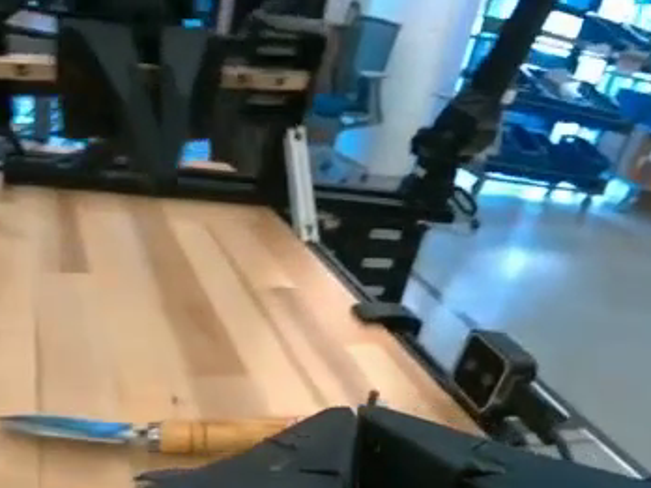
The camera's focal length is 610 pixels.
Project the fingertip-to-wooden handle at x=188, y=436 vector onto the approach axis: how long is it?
18.8 centimeters
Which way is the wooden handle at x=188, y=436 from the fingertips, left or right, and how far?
7.1 centimeters to the left
